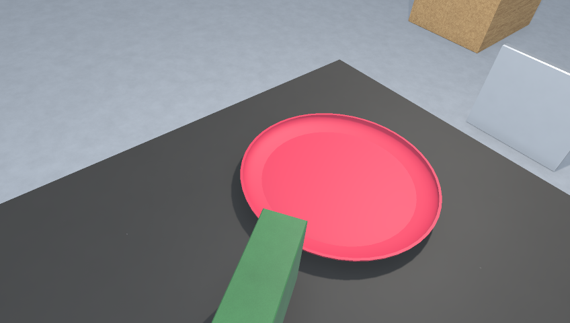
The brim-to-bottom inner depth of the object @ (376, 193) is 0.5 in.
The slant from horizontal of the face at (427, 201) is 21°.
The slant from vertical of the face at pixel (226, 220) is 90°.
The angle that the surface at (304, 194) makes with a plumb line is 90°.
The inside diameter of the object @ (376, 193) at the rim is 9.1 in.
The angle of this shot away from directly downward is 46°.
